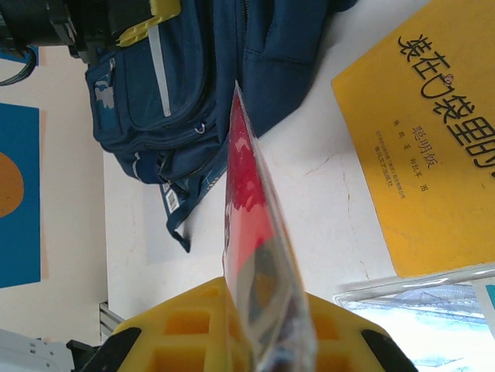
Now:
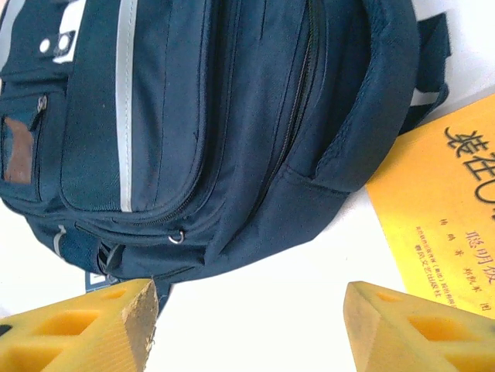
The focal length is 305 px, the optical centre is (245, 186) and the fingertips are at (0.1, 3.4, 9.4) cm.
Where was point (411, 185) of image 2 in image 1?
[371, 96]
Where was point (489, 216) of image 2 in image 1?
[431, 110]
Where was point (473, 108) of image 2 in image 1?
[420, 13]
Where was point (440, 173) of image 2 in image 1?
[394, 80]
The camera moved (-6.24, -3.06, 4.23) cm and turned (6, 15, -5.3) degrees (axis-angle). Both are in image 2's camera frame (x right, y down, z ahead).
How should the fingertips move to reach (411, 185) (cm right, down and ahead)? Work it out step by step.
Match in image 1: (371, 96)
Lens distortion: small
Corrected for the turn = (371, 96) rotated by (-6, -15, 5.3) degrees = (289, 142)
Parallax in x = 289 - 411 = -122 px
Pixels from centre = 289 - 245 = 44 px
Depth = (focal length * move right - pixels from centre * move ahead) / parallax = (305 * (-6.24) - 44 * 4.23) / (-122) = (-1903.2 - 186.12) / (-122) = -2089.32 / (-122) = 17.1 cm
Right of the camera = (x - centre x) * depth / focal length = (411 - 245) * 17.1 / 305 = 9.3 cm
Down from the camera = (y - centre y) * depth / focal length = (185 - 186) * 17.1 / 305 = -0.1 cm
From the fingertips = (right, down, depth) - fingertips = (9.3, -0.1, 17.1) - (0.1, 3.4, 9.4) = (9.2, -3.5, 7.7) cm
Would closing now pinch that exact spot? no
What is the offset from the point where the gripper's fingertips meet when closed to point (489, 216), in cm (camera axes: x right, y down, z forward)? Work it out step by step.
Match in image 1: (431, 110)
Lens distortion: small
Corrected for the turn = (431, 110) rotated by (-6, -15, 5.3) degrees = (336, 162)
Parallax in x = 336 - 489 = -153 px
Pixels from centre = 336 - 245 = 91 px
Depth = (focal length * move right - pixels from centre * move ahead) / parallax = (305 * (-6.24) - 91 * 4.23) / (-153) = (-1903.2 - 384.93) / (-153) = -2288.13 / (-153) = 15.0 cm
Right of the camera ~ 12.2 cm
Down from the camera ~ 1.5 cm
From the fingertips = (right, down, depth) - fingertips = (12.2, 1.5, 15.0) - (0.1, 3.4, 9.4) = (12.1, -1.9, 5.6) cm
Would closing now pinch that exact spot? no
